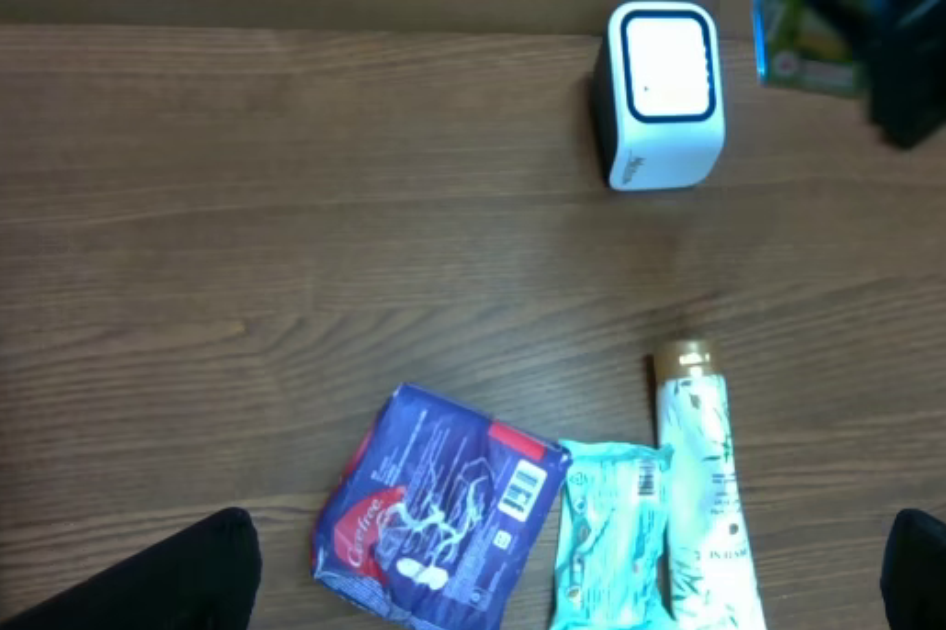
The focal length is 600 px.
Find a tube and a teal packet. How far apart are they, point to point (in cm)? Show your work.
Tube: pixel (711, 559), depth ≈ 38.9 cm
Teal packet: pixel (608, 607), depth ≈ 37.7 cm
Difference across the image ≈ 7.3 cm
Depth difference = 38.9 − 37.7 = 1.2 cm
Distance = √(difference across the image² + depth difference²) = √(7.3² + 1.2²) = 7.4 cm
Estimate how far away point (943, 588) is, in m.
0.075
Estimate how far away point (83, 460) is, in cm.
37.4
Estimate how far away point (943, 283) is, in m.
0.533
